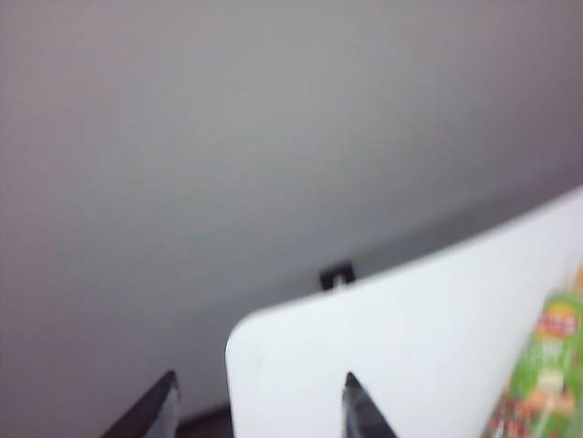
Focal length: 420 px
**Question:** Could you estimate how far the point at (557, 175) is from the camera?
**Answer:** ~102.4 cm

**Question:** For the point at (371, 66) and the point at (192, 314), which is farther from the camera?
**Answer:** the point at (192, 314)

**Question:** Okay, the point at (513, 426) versus the point at (158, 216): which one's closer to the camera?
**Answer:** the point at (513, 426)

**Question:** From the camera, how far is the point at (348, 269)?
**Answer:** ~105.2 cm

**Question:** How far off is the point at (440, 312) from whoever took this picture?
**Answer:** ~52.3 cm

